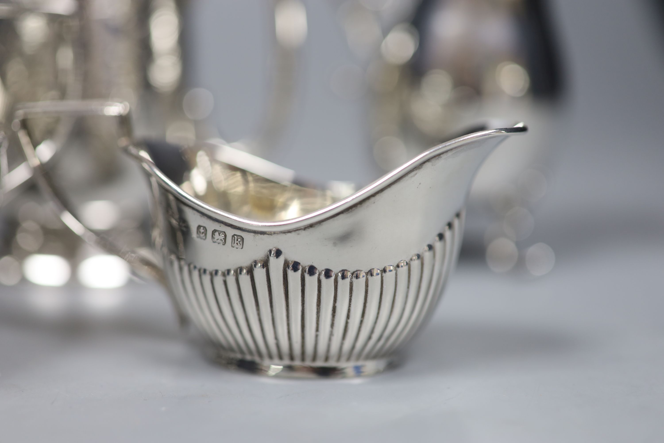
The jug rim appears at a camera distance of 0.26 metres.
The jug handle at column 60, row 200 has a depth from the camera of 0.29 metres.
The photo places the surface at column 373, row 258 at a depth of 0.26 metres.
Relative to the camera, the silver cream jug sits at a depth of 0.26 metres.
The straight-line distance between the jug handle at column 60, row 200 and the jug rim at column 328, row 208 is 0.08 metres.
